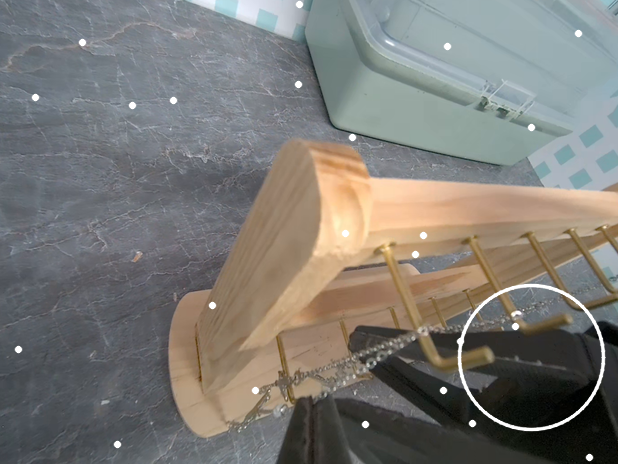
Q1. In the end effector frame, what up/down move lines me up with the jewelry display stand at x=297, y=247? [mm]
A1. up 60 mm

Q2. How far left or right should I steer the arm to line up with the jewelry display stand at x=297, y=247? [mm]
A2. left 3 mm

